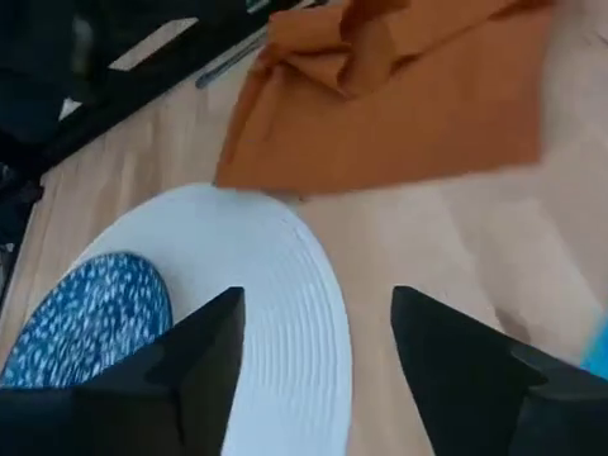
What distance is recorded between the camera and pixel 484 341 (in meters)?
0.074

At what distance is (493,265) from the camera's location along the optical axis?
0.232 metres

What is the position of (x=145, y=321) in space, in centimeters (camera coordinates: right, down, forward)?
(-13.0, 7.6, 32.6)

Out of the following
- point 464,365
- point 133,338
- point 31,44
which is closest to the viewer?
point 464,365

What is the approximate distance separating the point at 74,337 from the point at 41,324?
0.048 metres

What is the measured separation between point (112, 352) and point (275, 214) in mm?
176

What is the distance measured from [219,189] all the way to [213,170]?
0.107ft

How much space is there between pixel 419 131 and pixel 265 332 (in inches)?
7.01

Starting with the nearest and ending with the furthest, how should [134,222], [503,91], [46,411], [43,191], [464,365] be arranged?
[46,411] → [464,365] → [503,91] → [134,222] → [43,191]

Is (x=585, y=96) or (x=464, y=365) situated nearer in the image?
(x=464, y=365)

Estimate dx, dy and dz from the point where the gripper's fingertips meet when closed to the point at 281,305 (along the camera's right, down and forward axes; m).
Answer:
(-0.019, 0.034, 0.170)

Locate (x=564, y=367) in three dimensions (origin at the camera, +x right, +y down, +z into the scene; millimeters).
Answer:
(40, 22, 65)

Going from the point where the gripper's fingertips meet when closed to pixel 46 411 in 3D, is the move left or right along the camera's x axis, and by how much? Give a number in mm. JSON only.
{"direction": "left", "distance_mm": 25}

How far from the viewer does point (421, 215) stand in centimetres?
26.7

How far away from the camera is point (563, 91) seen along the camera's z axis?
263 mm

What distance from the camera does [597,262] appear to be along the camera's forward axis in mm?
209

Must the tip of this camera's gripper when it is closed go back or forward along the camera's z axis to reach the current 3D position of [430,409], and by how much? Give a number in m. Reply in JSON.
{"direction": "back", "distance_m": 0.024}

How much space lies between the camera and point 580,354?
19.4 centimetres

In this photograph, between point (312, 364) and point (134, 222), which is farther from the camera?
point (134, 222)

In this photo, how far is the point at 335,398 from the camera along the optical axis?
234 millimetres

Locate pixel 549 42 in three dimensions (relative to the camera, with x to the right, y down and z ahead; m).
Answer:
(0.165, -0.125, 0.285)

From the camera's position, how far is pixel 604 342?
0.191 m

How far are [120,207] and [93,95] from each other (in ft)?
0.753

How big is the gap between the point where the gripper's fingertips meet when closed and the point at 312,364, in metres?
0.154

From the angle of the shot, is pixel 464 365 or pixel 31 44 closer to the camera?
pixel 464 365

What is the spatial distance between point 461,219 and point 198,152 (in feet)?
0.908

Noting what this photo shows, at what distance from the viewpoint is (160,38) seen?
1.900ft
